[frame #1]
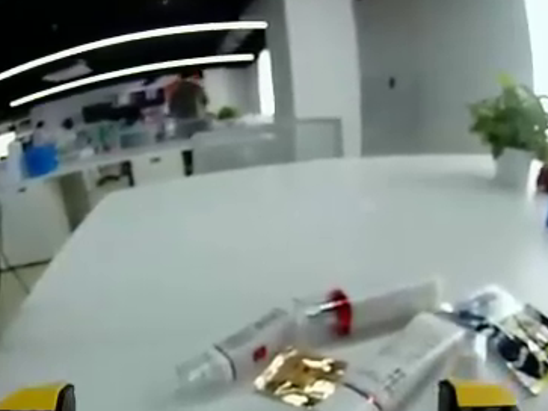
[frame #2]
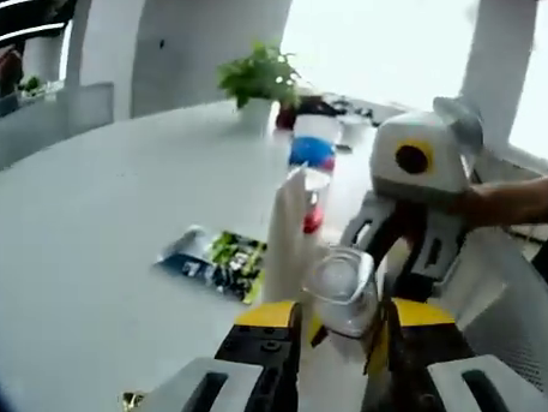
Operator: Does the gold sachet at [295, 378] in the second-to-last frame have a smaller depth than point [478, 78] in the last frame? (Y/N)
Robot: Y
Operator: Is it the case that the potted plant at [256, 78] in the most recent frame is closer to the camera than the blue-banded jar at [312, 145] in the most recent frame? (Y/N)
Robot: N
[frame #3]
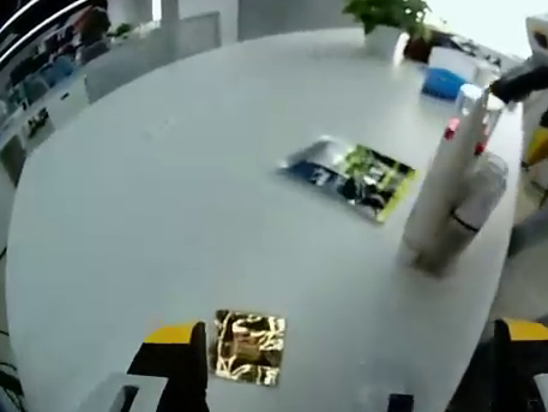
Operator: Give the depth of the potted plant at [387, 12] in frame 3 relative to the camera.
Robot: 25.5 inches
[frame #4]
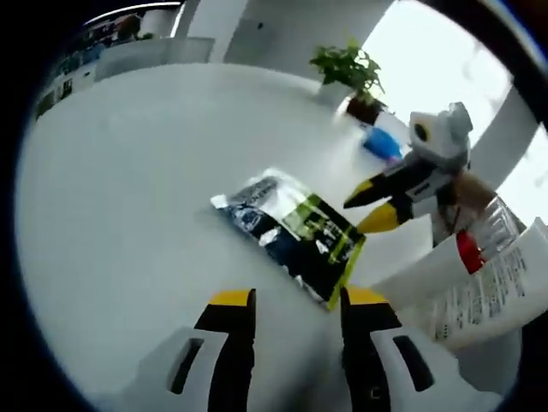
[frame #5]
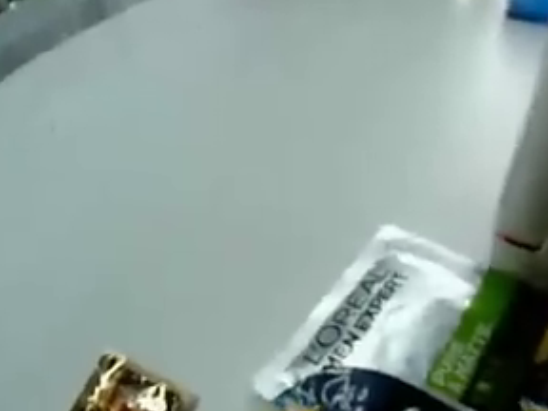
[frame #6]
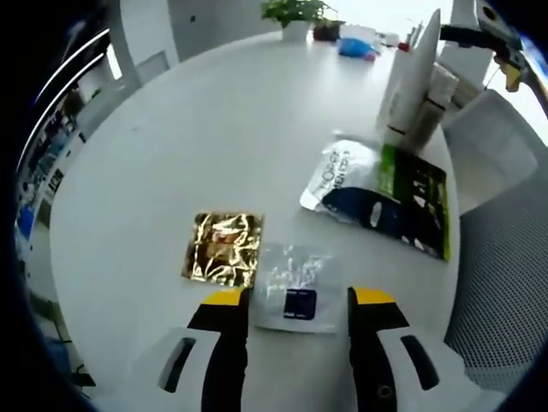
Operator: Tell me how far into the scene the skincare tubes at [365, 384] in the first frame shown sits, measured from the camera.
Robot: 7.9 inches
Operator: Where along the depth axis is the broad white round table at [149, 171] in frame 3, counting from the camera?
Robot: 14.5 inches
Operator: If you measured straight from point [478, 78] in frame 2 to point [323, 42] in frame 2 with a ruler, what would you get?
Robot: 59.6 inches
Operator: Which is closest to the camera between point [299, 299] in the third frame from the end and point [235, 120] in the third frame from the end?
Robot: point [299, 299] in the third frame from the end
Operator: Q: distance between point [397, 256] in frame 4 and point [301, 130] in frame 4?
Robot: 12.3 inches
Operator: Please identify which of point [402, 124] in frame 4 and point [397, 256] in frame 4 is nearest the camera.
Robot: point [397, 256] in frame 4
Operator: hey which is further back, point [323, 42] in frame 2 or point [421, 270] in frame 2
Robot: point [323, 42] in frame 2
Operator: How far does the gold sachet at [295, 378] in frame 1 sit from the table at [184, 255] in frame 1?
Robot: 12.2 inches
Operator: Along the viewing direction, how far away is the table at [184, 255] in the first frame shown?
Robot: 19.7 inches
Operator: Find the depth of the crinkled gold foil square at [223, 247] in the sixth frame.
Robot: 5.4 inches
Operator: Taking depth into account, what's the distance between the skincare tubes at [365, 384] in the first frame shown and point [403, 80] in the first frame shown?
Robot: 127.5 inches
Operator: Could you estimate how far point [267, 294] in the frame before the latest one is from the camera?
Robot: 8.2 inches
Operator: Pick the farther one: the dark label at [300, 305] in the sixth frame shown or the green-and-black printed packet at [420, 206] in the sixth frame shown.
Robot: the green-and-black printed packet
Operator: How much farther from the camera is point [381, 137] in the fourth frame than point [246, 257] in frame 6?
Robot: 13.1 inches
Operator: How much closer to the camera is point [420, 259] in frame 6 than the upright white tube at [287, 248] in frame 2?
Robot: 2.3 inches
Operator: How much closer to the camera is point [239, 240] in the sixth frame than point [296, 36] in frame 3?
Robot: 35.1 inches
